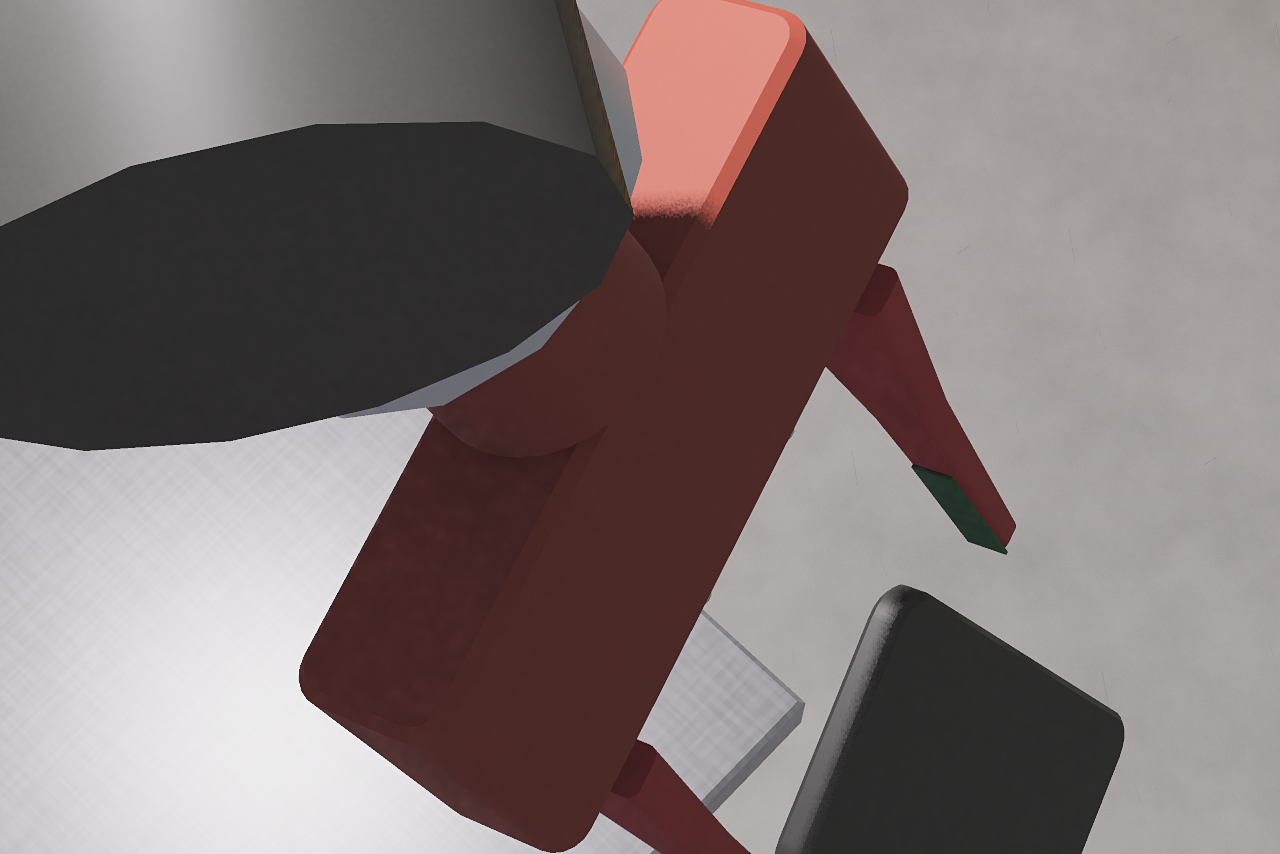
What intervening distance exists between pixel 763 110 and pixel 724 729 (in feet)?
1.82

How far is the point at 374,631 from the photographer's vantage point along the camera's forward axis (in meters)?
0.53

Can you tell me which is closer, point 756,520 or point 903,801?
point 903,801

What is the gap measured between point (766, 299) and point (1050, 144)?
132.5 cm

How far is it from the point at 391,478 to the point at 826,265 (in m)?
0.55

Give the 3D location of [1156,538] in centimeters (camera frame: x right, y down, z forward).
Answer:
(28.6, 6.2, 177.7)

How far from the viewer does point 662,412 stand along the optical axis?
54.0 centimetres

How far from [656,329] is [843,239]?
2.55 inches

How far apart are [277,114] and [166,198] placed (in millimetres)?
19

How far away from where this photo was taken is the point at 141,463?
1.10 m

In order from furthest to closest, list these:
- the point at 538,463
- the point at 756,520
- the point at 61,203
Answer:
the point at 756,520, the point at 538,463, the point at 61,203

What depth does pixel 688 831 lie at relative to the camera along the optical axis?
598 mm

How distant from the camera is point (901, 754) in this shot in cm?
68.1

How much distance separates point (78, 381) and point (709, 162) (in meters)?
0.14

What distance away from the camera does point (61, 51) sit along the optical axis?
0.38 meters

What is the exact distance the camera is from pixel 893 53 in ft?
6.16

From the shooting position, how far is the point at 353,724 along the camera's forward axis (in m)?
0.52

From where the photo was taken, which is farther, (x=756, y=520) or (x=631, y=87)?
(x=756, y=520)

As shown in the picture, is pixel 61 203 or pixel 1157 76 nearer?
pixel 61 203

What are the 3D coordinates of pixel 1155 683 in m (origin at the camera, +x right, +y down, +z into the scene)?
(0.281, 0.140, 1.749)

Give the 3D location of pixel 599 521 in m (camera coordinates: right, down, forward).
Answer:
(-0.007, 0.016, 0.533)

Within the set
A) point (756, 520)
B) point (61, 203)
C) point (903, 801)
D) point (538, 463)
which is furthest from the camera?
point (756, 520)

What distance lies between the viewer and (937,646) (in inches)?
26.80
